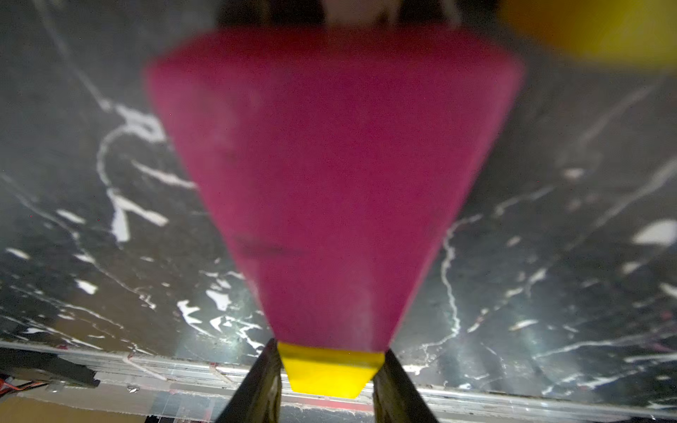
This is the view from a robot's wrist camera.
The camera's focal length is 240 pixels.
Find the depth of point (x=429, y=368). About 12 cm from the camera.
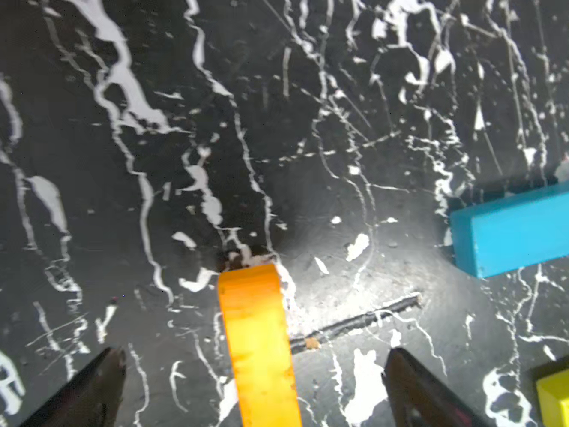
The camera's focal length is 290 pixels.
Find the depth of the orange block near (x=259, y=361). About 13 cm from the camera.
